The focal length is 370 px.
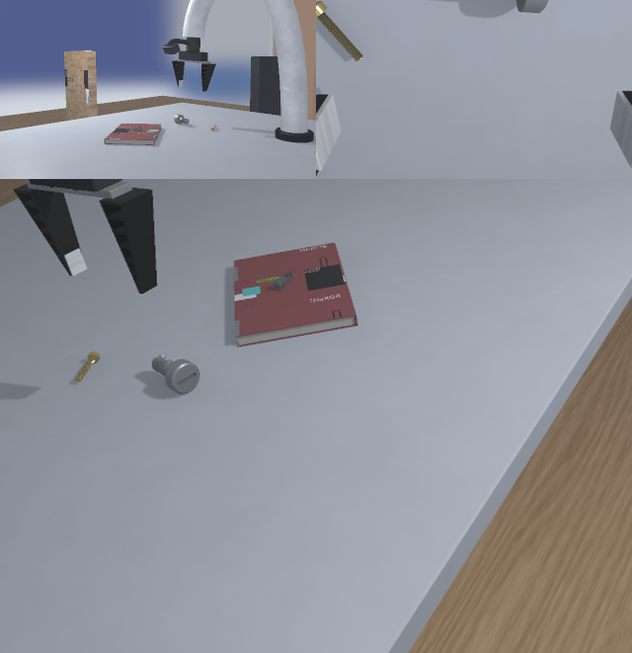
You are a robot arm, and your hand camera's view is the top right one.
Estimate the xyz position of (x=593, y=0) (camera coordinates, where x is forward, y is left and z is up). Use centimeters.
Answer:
(22.8, -7.5, 5.6)

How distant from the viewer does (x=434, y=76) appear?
0.251 m

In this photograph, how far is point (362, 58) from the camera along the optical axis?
0.240 meters

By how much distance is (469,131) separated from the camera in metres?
0.278

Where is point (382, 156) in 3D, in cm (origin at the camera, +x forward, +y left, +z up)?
(28.6, 7.0, -5.1)

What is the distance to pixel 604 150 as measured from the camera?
0.976 feet

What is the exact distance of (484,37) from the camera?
0.777 ft

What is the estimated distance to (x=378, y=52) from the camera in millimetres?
238

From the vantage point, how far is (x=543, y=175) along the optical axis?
30.8 cm

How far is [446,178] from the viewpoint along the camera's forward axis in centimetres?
30.3

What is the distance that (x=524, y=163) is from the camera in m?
0.300
